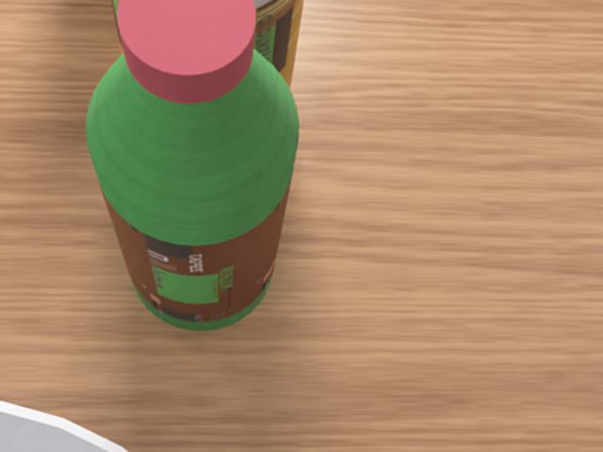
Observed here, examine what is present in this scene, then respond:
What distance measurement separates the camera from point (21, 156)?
1.200 ft

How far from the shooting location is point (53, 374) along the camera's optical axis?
0.337 metres

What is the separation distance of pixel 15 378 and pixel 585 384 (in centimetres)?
22.3

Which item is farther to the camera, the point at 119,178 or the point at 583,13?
the point at 583,13

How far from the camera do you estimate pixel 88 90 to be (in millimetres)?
379

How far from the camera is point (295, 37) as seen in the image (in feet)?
1.012

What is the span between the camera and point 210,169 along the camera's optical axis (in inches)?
8.66

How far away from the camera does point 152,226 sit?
0.787 ft

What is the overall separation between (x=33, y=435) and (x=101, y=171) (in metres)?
0.108

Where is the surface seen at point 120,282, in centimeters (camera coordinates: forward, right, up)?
(35.1, -7.2, -2.3)

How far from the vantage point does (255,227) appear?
0.831 ft

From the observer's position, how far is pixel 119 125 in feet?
0.721

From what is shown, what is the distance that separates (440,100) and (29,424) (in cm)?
21.9

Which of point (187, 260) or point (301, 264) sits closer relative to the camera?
point (187, 260)

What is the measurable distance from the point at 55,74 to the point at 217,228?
0.581 feet

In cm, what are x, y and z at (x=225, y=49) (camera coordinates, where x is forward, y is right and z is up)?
(19.0, -1.6, 3.8)

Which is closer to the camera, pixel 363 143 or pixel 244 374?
pixel 244 374
